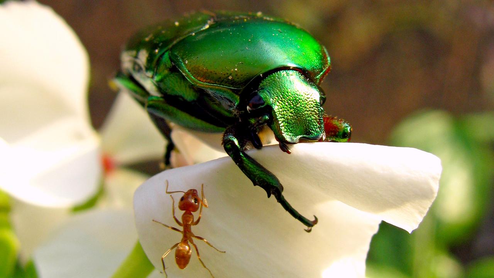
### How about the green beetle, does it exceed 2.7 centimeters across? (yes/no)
no

